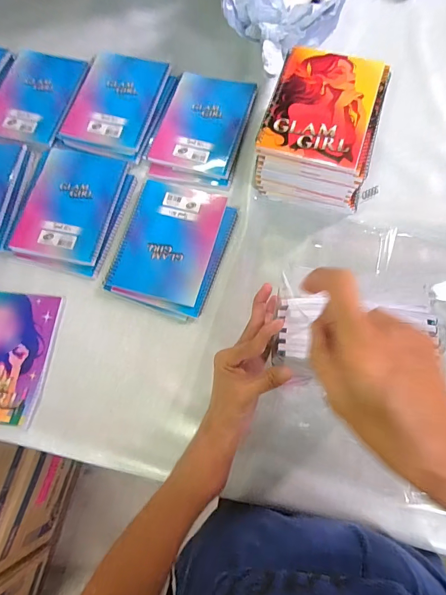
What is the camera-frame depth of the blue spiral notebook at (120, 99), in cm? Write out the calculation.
Edge pixels: (131, 56), (96, 150)
Physical size parallel to the image plane ≈ 18.6 cm
Apparent size = √((131 − 96)² + (150 − 56)²) = 100 px
Focal length ≈ 360 px
Distance from the camera = focal length × physical size ÷ apparent size = 360 × 18.6 ÷ 100 = 67.0 cm
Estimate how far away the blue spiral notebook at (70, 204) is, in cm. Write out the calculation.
Edge pixels: (95, 153), (48, 262)
Physical size parallel to the image plane ≈ 20.1 cm
Apparent size = √((95 − 48)² + (262 − 153)²) = 119 px
Distance from the camera = focal length × physical size ÷ apparent size = 360 × 20.1 ÷ 119 = 60.8 cm
